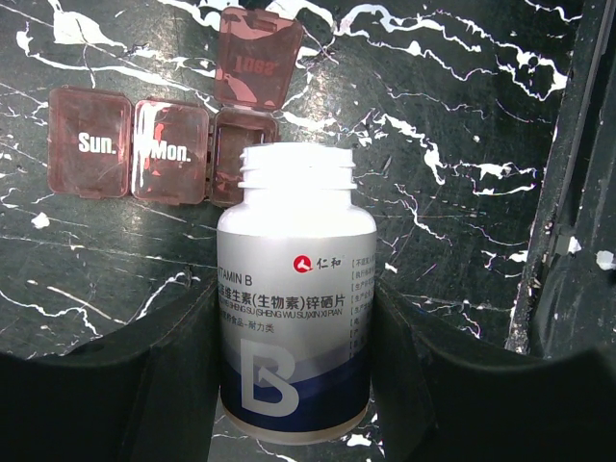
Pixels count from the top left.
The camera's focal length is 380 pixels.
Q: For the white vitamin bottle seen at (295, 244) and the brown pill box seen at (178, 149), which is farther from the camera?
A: I'd go with the brown pill box.
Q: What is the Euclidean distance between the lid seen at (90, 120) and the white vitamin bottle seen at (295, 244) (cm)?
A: 9.7 cm
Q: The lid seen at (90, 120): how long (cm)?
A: I'd put the lid seen at (90, 120) at 4.0 cm.
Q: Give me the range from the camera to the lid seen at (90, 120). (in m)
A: Somewhere near 0.138 m.
